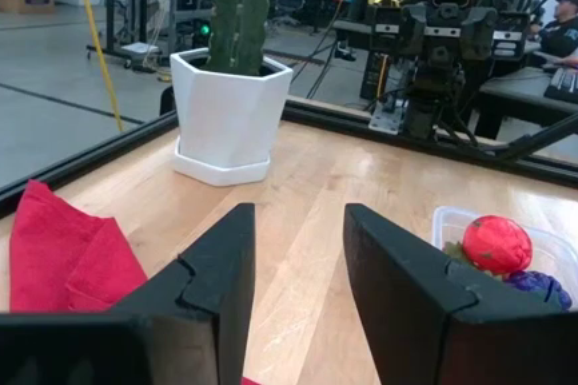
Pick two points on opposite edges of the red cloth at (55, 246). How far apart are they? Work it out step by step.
True size ≈ 9.2 cm
Edges: (10, 246), (130, 246)
Size in the image = 130 − 10 = 120 px
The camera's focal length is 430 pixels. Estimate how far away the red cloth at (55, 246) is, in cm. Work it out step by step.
Depth = focal length × true size ÷ size in the image = 430 × 9.2 ÷ 120 = 33.0 cm
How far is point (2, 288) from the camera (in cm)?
31.4
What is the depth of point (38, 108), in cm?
317.2
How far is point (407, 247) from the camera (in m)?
0.079
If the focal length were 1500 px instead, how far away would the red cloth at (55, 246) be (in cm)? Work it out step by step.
Depth = focal length × true size ÷ size in the image = 1500 × 9.2 ÷ 120 = 115.0 cm
